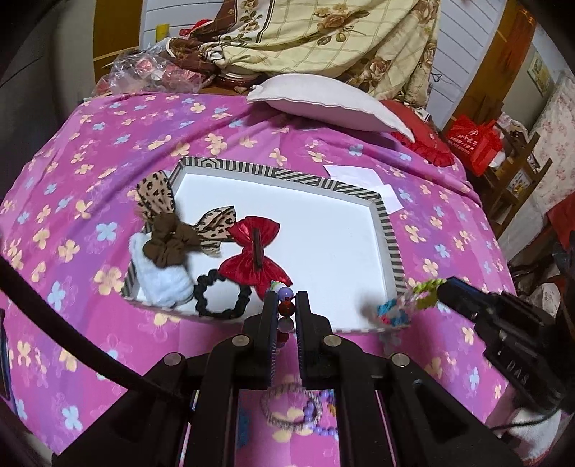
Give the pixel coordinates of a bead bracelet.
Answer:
[286, 309]

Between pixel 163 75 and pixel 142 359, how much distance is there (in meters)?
0.867

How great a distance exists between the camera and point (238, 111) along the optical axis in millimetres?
455

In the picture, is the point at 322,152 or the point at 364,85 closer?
the point at 322,152

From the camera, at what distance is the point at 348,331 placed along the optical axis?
0.220 meters

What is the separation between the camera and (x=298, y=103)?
15.56 inches

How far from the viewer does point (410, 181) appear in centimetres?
48.8

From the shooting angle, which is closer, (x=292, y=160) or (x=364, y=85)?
(x=292, y=160)

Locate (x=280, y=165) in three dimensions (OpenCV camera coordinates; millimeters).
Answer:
(-14, -140, 388)

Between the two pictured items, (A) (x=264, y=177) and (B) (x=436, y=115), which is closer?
(A) (x=264, y=177)

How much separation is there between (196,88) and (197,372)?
776 mm

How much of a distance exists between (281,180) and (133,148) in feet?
1.035

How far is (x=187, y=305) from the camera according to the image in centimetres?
21.6

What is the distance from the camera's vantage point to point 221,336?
213mm

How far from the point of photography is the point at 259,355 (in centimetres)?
7.2

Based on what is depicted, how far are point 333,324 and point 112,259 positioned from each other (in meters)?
0.287

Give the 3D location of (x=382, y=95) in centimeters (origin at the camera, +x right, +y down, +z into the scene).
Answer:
(41.4, -64.2, 75.2)

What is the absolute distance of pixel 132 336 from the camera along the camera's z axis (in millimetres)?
183
